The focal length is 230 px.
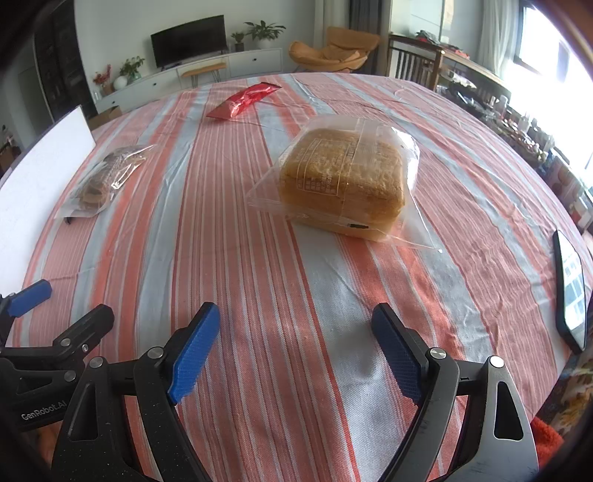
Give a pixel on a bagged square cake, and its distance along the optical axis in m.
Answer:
(342, 185), 0.116 m

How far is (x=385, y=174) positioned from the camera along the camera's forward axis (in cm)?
11.6

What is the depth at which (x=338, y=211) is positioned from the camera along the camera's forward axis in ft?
0.412

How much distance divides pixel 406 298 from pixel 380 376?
4.9cm

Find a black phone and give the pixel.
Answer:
[571, 292]

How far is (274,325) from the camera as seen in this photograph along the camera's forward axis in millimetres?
115

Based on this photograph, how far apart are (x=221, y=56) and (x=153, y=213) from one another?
2.664m

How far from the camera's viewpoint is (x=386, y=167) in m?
0.118

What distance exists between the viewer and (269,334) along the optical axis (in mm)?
112

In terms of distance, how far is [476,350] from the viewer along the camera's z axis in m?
0.095

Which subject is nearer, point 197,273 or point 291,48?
point 197,273

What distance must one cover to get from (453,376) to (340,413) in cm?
5.8

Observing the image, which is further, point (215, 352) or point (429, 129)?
point (429, 129)

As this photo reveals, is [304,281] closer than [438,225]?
Yes

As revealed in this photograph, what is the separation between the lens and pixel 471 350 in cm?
9.6

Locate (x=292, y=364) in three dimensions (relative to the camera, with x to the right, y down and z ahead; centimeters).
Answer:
(0.0, 5.9, 10.2)

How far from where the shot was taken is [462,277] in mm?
126

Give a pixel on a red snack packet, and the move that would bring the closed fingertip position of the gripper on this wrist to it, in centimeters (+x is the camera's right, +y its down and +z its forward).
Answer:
(243, 99), offset (-7.1, -24.1, 14.0)

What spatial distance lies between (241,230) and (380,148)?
0.106m

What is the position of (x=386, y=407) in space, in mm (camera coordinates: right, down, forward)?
(46, 80, 86)
